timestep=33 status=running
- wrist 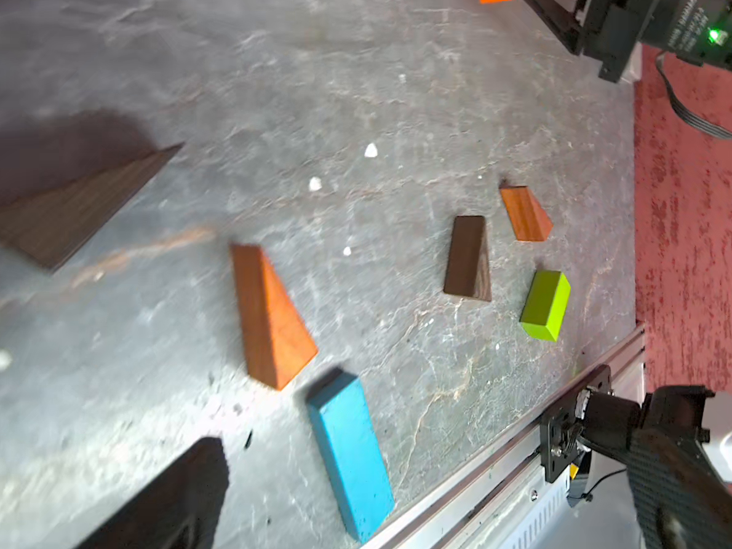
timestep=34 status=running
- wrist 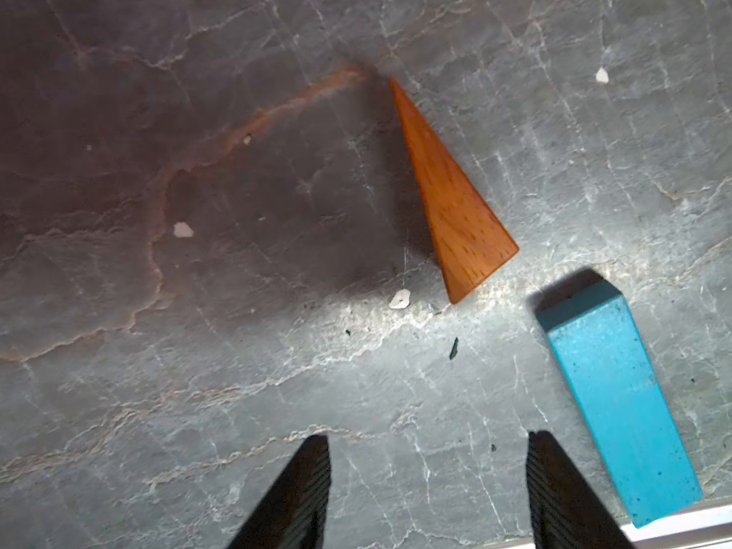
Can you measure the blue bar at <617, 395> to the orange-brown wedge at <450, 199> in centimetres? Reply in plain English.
A straight line from the blue bar at <617, 395> to the orange-brown wedge at <450, 199> would be 9.6cm long.
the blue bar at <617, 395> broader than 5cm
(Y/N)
N.
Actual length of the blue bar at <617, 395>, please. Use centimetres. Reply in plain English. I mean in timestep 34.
The span of the blue bar at <617, 395> along its longest direction is 9.7cm.
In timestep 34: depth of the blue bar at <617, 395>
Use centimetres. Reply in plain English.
The depth of the blue bar at <617, 395> is 15.0cm.
